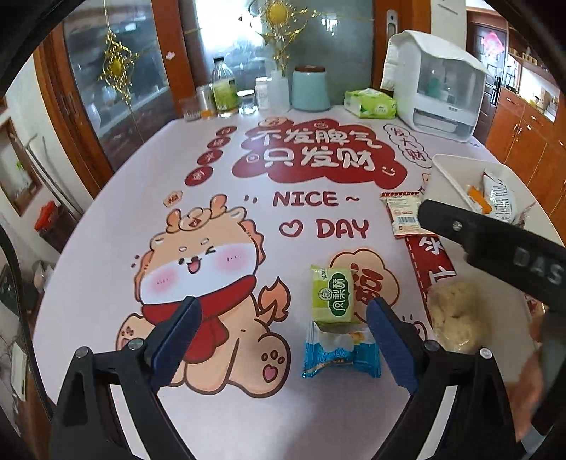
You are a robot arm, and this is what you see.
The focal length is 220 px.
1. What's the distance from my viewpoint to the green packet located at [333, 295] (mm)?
198
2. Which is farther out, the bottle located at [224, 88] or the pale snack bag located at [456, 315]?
bottle
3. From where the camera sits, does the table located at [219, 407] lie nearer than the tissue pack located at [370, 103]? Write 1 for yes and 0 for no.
1
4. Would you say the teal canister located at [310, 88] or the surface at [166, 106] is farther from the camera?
surface at [166, 106]
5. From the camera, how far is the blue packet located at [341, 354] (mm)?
150
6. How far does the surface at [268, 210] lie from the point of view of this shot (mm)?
300
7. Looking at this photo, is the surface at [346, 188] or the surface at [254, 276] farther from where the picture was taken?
surface at [346, 188]
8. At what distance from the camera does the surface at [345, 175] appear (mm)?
341
